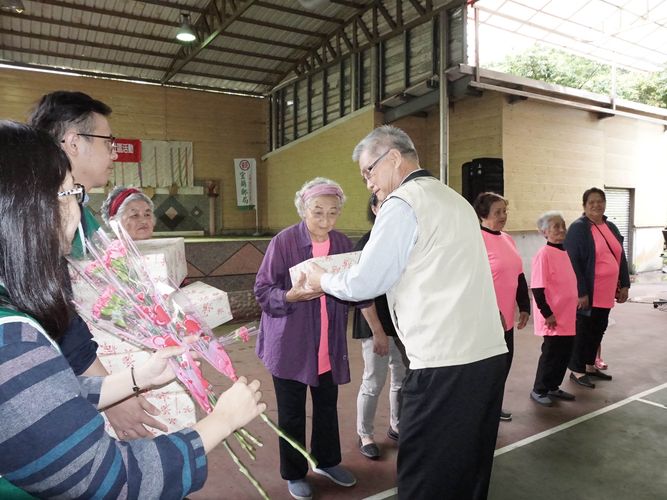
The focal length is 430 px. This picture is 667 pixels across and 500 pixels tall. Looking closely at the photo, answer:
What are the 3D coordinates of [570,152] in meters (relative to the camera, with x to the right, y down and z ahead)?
(4.82, -2.00, 8.92)

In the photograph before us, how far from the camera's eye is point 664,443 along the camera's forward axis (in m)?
2.75

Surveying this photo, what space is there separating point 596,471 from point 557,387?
3.26 ft

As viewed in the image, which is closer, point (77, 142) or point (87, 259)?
point (87, 259)

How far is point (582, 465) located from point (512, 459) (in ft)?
1.21

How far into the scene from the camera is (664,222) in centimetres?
1159

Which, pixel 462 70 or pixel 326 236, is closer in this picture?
pixel 326 236

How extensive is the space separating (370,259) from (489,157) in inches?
286

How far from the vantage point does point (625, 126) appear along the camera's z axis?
1019 centimetres

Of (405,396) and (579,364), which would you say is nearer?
(405,396)

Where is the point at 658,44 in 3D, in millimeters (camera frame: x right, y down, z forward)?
(8087, -5131, 10967)

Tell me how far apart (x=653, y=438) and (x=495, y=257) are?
1520 millimetres

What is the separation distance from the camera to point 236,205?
12.9 metres

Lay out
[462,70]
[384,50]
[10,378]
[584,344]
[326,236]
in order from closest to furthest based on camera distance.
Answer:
[10,378] → [326,236] → [584,344] → [462,70] → [384,50]

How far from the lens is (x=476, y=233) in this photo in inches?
59.7

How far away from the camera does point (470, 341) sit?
1429mm

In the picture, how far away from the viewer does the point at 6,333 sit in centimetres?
57

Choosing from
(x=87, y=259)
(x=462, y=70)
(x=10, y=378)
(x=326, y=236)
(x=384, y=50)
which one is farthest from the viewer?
(x=384, y=50)

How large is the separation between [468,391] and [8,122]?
141cm

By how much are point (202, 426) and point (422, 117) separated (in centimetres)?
910

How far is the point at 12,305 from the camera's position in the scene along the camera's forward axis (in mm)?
621

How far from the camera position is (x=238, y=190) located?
41.0 ft

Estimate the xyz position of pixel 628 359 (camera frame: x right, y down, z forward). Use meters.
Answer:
(2.94, 1.09, 4.38)
